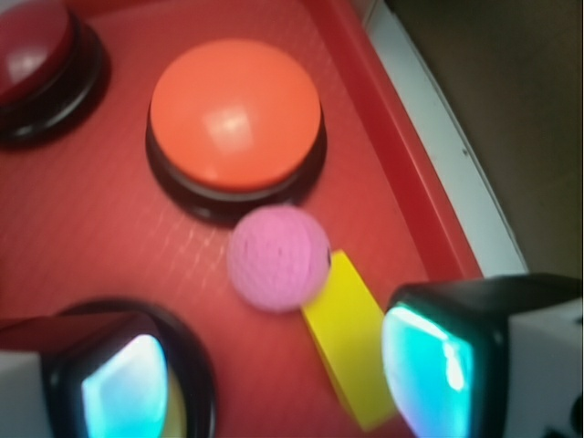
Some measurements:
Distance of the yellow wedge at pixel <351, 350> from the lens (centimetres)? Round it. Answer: It's about 12 cm away.
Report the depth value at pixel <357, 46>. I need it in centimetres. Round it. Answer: Around 16 cm.
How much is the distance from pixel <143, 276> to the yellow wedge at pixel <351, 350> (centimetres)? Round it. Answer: About 9 cm apart.
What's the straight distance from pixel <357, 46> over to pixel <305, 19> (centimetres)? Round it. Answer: It comes to 5 cm.
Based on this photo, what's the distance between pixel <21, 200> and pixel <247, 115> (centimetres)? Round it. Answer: Around 12 cm.
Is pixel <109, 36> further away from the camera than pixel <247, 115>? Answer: yes
